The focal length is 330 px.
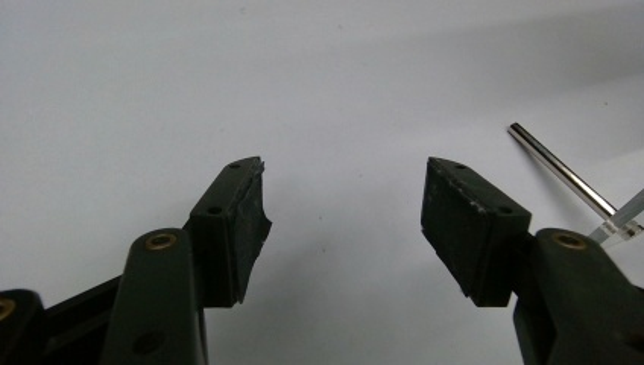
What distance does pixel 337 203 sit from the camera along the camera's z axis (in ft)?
0.46

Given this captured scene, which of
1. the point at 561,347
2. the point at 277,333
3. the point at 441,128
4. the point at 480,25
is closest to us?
the point at 561,347

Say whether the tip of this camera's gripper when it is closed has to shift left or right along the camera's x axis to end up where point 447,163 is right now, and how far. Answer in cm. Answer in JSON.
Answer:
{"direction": "right", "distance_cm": 2.8}

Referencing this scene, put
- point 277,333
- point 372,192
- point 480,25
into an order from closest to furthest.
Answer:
point 277,333 < point 372,192 < point 480,25

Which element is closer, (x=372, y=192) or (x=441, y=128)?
(x=372, y=192)

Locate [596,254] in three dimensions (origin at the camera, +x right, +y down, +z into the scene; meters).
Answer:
(0.056, 0.015, 0.067)

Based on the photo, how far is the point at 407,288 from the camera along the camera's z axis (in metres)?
0.13

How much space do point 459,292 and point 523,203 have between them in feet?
0.19

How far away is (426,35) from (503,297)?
179 mm

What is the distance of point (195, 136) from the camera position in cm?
15.0

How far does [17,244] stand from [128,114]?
0.07 metres

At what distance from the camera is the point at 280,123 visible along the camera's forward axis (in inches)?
6.29

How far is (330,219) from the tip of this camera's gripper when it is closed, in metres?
0.03

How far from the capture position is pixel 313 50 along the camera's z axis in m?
0.19

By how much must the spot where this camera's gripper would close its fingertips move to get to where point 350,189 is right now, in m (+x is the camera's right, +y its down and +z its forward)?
(0.002, 0.001, 0.034)

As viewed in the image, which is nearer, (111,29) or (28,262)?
(28,262)

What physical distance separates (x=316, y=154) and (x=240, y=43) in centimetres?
8.5

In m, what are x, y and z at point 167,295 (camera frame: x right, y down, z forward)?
(-0.027, 0.020, 0.057)

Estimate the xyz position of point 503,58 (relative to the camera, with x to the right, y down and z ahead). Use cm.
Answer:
(11.5, -7.9, 20.8)

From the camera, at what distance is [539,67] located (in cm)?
20.8

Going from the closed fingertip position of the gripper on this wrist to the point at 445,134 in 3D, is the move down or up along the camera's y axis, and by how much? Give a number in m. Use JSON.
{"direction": "up", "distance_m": 0.027}

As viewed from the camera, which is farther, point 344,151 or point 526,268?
point 344,151

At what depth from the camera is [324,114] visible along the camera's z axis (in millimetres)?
166

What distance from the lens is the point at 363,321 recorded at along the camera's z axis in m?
0.12

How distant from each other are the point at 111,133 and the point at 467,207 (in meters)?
0.15

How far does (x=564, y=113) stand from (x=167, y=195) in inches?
8.44

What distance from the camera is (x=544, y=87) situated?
0.651 feet
